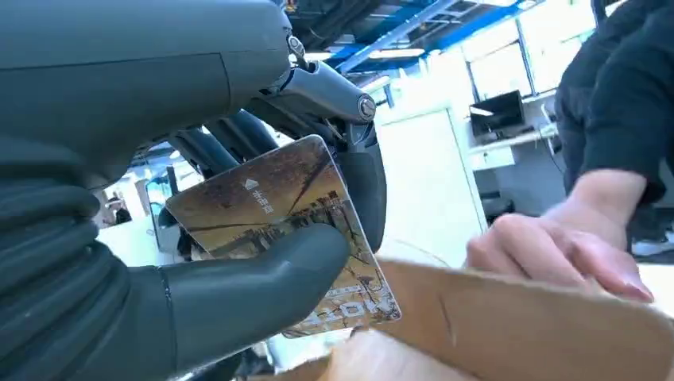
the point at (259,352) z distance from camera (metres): 0.31
